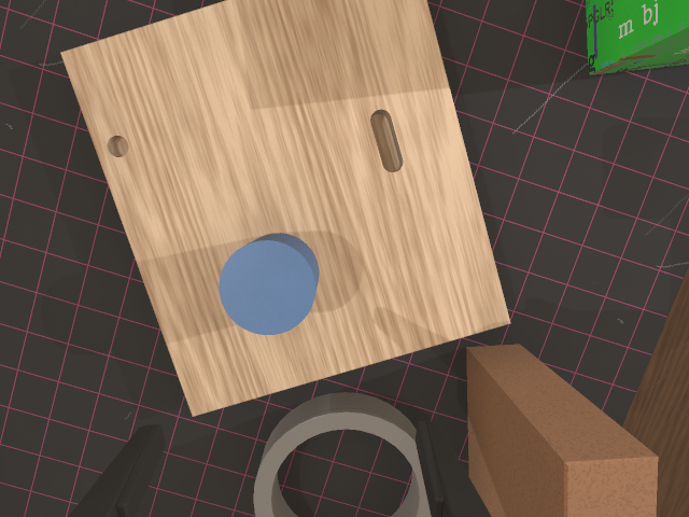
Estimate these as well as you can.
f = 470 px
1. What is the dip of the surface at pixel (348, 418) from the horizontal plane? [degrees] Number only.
1
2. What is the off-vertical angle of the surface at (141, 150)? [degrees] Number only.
90
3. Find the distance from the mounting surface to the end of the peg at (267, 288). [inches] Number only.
1.5
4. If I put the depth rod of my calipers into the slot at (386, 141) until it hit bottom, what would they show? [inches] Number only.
0.5
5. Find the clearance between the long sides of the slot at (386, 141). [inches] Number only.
0.4
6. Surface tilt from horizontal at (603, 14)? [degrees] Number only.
90
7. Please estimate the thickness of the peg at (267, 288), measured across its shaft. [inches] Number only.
1.5
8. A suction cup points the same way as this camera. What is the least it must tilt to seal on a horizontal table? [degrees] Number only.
8
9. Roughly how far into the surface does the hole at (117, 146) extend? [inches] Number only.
0.2
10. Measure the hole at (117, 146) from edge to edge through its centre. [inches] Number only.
0.4
